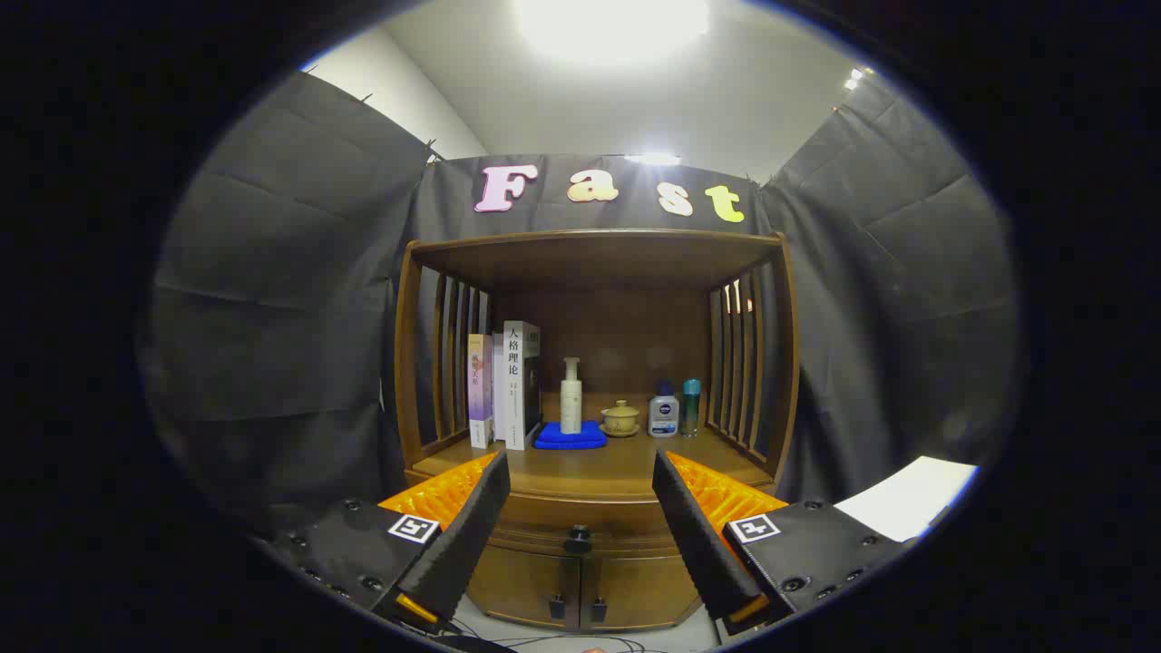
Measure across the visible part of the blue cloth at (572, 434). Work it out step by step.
True size ≈ 12.3 cm
Opposite edges: (538, 436), (604, 434)
Apparent size = sqrt((604 - 538)^2 + (436 - 434)^2) = 66 px
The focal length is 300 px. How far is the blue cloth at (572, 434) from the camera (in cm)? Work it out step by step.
Distance = focal length * true size / apparent size = 300 * 12.3 / 66 = 55.9 cm
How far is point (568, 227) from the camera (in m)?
1.21
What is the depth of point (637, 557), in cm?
28.8
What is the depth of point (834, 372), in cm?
78.2
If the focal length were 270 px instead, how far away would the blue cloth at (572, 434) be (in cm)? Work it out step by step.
Distance = focal length * true size / apparent size = 270 * 12.3 / 66 = 50.3 cm
